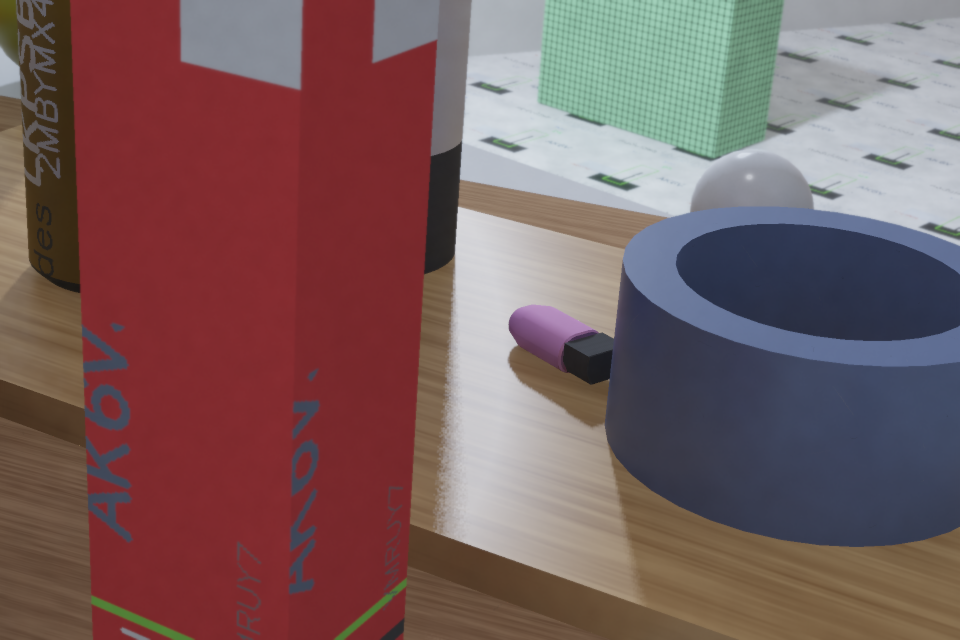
Ranking the plug located at (563, 342) and pixel (869, 61) by depth, the farther comes out as pixel (869, 61).
Measured from the camera, pixel (78, 604) sits behind pixel (120, 97) by 11.5 centimeters.
In the real scene, pixel (872, 599) and the plug located at (563, 342) are separated by 12.5 centimeters, point to point.
Pixel (849, 129) lies at a distance from pixel (726, 110) of about 37.8 centimeters.
Comparing pixel (872, 599) with pixel (849, 129), the object at greater depth is pixel (849, 129).
The z-distance from the camera to pixel (726, 110) is 304.4 centimeters.
Along the camera's viewing axis, pixel (437, 283) is 52.6 centimeters out.
